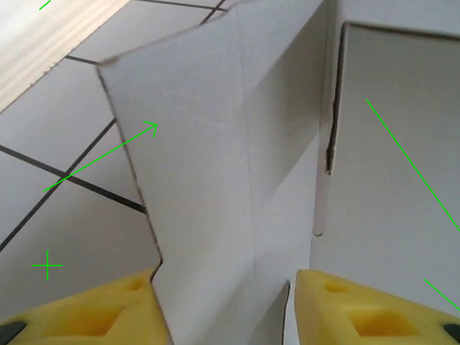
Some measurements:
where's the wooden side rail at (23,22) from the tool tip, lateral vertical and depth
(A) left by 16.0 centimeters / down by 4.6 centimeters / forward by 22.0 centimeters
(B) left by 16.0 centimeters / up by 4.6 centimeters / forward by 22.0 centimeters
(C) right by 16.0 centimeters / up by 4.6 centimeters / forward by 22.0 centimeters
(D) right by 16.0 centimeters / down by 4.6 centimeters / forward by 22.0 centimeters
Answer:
B
